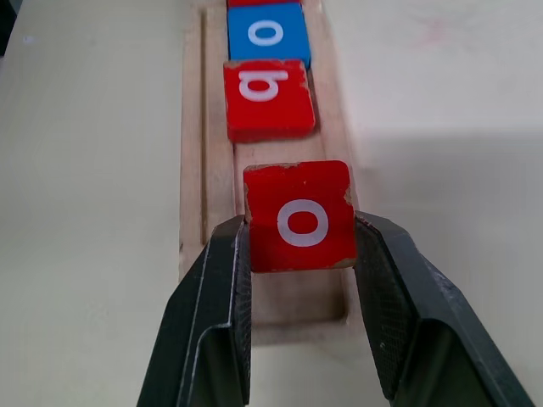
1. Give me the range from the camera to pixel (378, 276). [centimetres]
7.5 cm.
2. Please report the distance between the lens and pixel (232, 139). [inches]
4.7 in.
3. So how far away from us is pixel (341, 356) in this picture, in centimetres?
9.5 cm.
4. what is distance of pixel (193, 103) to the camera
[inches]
5.1 in.
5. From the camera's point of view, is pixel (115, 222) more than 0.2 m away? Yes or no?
No.
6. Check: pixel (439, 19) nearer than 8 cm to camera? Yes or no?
No.
